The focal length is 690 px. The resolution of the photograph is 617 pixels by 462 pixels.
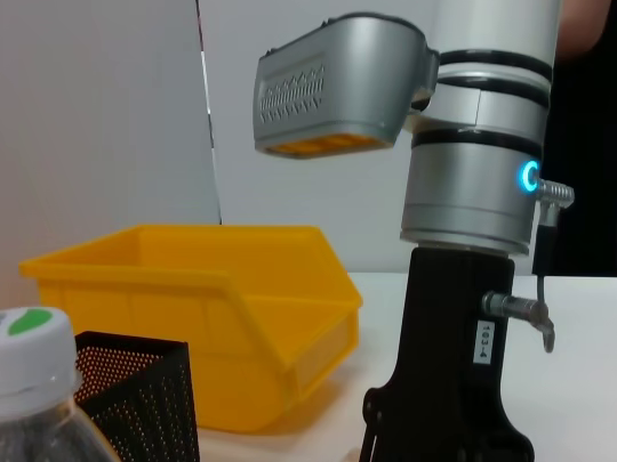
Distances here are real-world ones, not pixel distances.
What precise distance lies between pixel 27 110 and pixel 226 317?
298 mm

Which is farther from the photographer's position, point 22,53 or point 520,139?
point 22,53

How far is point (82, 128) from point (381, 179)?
0.360 m

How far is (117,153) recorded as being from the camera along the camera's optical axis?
72.8 centimetres

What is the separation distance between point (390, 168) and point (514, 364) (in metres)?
0.346

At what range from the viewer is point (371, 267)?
2.910 ft

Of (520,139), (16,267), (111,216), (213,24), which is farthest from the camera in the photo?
(213,24)

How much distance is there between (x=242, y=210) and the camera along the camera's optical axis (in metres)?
0.926

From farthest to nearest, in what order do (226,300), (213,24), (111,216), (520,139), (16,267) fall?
(213,24), (111,216), (16,267), (226,300), (520,139)

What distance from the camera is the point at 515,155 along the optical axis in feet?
0.956

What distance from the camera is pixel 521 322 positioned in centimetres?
66.0

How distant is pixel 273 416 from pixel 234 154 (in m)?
0.508

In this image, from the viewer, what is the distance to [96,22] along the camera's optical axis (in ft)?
2.303

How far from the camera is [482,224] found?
0.945 feet

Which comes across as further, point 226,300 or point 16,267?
point 16,267

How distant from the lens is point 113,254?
1.963 ft

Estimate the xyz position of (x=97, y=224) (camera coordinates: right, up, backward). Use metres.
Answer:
(-0.211, 0.007, -0.696)

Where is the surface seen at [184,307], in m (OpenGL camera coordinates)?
(-0.083, -0.051, -0.466)

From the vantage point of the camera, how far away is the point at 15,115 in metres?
0.599

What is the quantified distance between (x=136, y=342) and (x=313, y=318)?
0.723ft

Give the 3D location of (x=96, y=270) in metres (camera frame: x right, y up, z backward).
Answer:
(-0.148, -0.028, -0.489)

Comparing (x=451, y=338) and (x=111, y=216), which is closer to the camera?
(x=451, y=338)

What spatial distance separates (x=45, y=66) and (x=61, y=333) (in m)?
0.522
